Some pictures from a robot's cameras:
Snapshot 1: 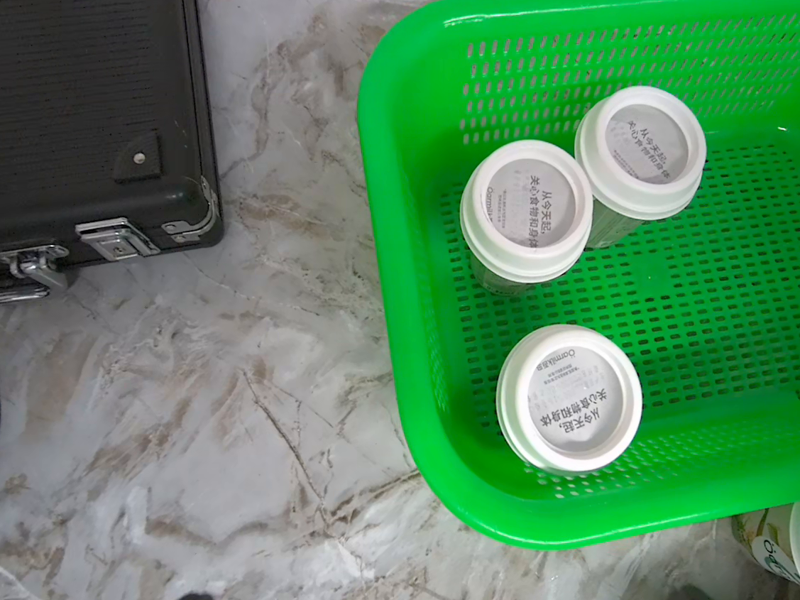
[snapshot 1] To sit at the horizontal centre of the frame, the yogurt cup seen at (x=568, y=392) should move left.
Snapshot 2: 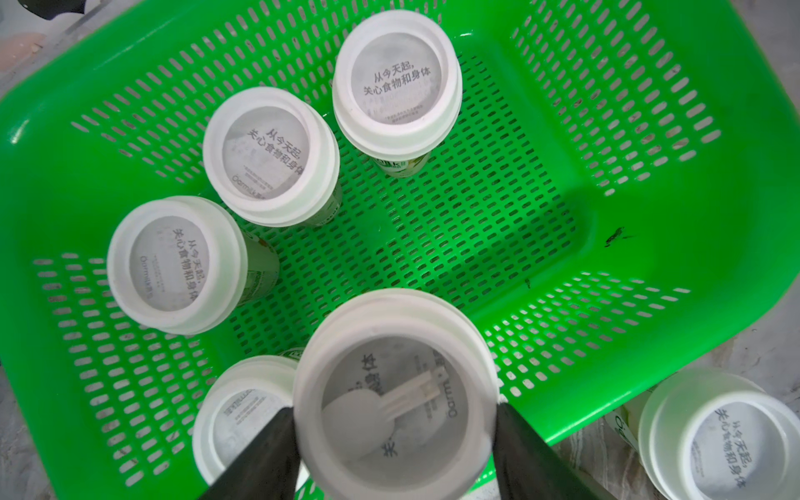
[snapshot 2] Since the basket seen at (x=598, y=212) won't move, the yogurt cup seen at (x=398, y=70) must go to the right in the image to meet it.
